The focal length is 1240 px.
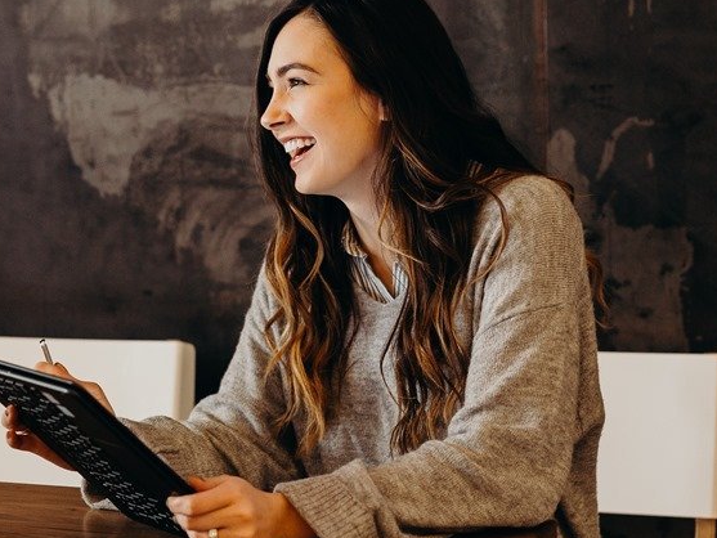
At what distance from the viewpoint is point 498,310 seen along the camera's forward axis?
1430mm

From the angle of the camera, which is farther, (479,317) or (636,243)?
(636,243)

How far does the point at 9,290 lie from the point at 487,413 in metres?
1.72

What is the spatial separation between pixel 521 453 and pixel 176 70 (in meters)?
1.57

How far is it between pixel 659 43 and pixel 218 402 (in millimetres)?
1147

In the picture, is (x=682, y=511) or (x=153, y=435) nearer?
(x=153, y=435)

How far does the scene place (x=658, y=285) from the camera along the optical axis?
7.69 feet

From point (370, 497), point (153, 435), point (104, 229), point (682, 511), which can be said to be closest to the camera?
point (370, 497)

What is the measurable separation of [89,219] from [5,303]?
278 millimetres

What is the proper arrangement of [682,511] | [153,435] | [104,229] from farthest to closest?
[104,229] > [682,511] > [153,435]

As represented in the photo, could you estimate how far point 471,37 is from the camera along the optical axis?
2423 mm

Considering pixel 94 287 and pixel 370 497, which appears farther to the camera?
pixel 94 287

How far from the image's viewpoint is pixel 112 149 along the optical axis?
8.88ft

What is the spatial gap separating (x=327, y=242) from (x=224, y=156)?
3.13 ft

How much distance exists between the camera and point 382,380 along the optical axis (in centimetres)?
160

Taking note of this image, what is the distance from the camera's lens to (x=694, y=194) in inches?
90.8

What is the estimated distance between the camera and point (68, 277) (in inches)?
108

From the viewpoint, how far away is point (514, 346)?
1.39 metres

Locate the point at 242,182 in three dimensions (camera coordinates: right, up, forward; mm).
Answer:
(-244, 183, 2626)

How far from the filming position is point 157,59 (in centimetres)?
266

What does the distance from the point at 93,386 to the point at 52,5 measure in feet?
4.53

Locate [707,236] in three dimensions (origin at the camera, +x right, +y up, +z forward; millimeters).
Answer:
(655, 62, 2306)

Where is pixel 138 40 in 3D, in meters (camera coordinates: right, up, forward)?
(-0.47, 0.49, 2.67)
